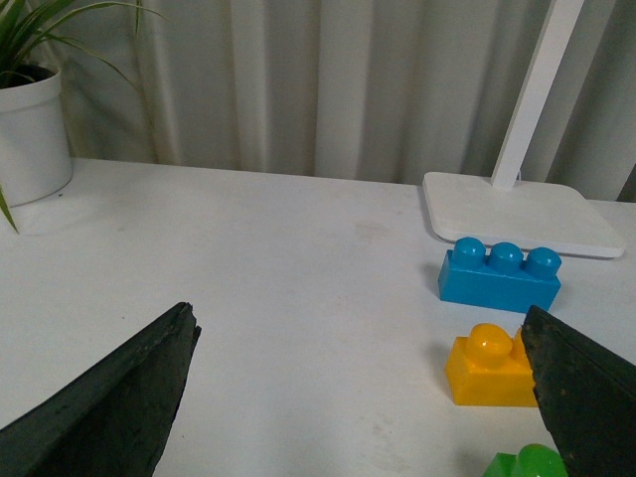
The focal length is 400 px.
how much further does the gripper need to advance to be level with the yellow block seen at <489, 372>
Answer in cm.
10.6 cm
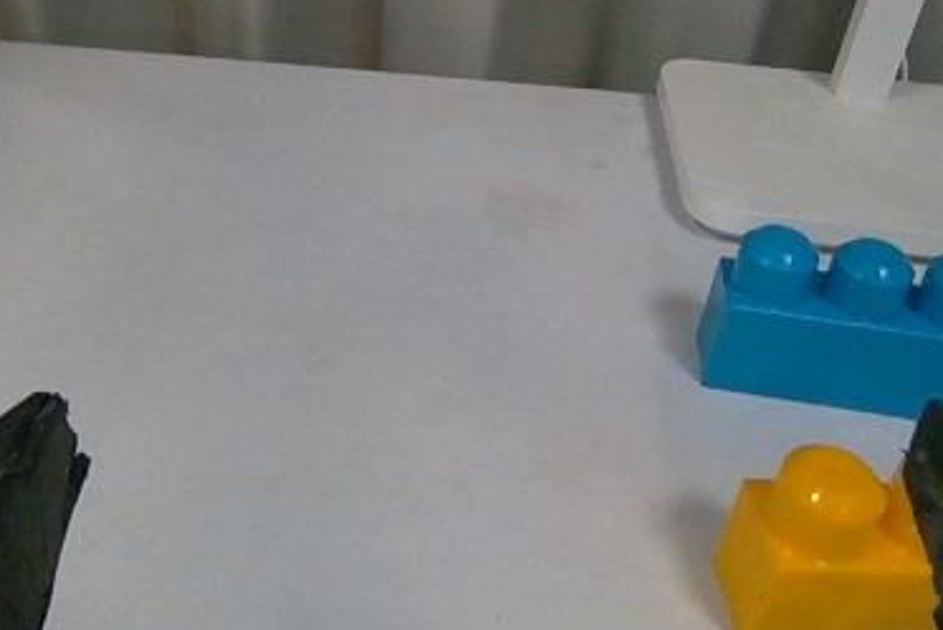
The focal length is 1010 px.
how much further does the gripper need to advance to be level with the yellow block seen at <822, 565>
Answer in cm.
10.7 cm
